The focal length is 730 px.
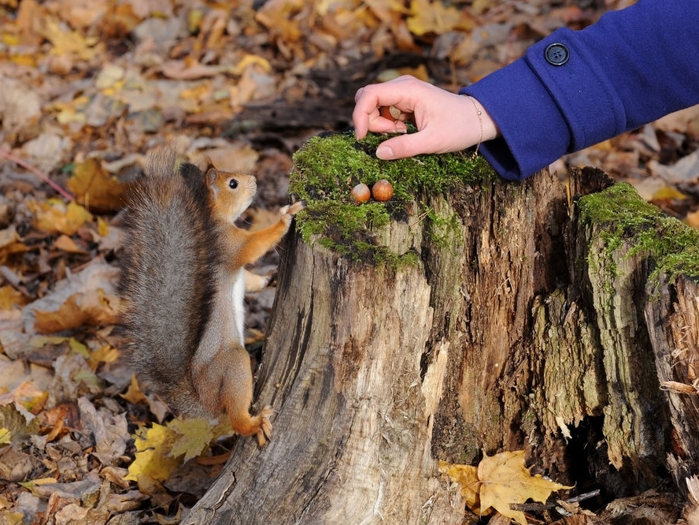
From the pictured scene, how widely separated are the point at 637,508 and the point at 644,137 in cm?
273

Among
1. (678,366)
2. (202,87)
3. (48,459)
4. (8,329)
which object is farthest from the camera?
(202,87)

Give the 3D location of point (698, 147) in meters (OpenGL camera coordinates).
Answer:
(1.93, 0.63, -3.97)

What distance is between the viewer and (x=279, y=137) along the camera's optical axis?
4.42 meters

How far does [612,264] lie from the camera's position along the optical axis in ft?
6.36

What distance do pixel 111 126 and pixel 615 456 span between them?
3.78 meters

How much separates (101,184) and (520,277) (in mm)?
2531

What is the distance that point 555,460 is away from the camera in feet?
7.32

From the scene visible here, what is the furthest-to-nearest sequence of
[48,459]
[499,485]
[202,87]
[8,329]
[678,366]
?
[202,87], [8,329], [48,459], [499,485], [678,366]

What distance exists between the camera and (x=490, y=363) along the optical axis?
2184 millimetres

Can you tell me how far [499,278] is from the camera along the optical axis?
212cm

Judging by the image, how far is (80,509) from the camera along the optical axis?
2234mm

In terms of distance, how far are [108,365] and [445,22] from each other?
3360 millimetres

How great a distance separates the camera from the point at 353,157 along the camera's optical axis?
2.06 meters

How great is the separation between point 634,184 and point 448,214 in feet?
6.74

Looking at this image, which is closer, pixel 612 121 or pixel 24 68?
pixel 612 121

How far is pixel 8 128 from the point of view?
472 cm

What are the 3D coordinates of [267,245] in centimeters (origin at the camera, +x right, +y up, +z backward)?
(-26, 5, -230)

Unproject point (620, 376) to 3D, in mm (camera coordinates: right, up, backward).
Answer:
(749, -314, -1985)

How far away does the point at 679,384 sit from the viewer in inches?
69.7

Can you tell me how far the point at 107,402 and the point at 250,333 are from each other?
62cm

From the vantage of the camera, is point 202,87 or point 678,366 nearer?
point 678,366

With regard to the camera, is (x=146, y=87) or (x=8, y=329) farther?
(x=146, y=87)
